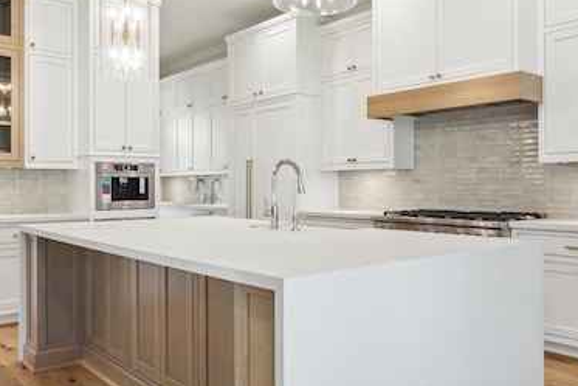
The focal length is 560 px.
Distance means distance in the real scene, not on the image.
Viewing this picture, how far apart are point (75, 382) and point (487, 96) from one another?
3.12 m

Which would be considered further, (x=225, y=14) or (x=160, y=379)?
(x=225, y=14)

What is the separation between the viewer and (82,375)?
3112 mm

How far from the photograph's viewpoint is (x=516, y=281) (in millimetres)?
2131

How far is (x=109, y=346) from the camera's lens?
3060mm

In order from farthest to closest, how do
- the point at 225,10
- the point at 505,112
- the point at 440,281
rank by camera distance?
the point at 225,10
the point at 505,112
the point at 440,281

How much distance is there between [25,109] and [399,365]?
158 inches

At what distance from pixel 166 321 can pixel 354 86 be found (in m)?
3.21

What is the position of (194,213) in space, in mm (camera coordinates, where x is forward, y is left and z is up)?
(7129, 1225, -259)

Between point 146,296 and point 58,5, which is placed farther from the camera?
point 58,5

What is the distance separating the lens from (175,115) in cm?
749

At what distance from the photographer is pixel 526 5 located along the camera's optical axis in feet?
12.3

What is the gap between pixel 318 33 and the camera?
540 cm

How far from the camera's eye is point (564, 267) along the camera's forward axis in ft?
11.3

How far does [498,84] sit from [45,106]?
3599mm

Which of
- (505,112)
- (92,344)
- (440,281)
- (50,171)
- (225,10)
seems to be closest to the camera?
(440,281)

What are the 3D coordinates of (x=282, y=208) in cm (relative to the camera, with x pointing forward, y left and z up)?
(534, 6, -15)

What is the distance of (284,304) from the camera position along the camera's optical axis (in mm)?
1358

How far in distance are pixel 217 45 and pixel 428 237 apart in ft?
18.2

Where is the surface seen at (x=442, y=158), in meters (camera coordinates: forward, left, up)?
(4.68, -1.28, 0.29)

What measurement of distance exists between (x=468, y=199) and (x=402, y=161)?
64 cm

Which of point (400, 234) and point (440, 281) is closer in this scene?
point (440, 281)

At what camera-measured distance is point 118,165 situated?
4.95 meters
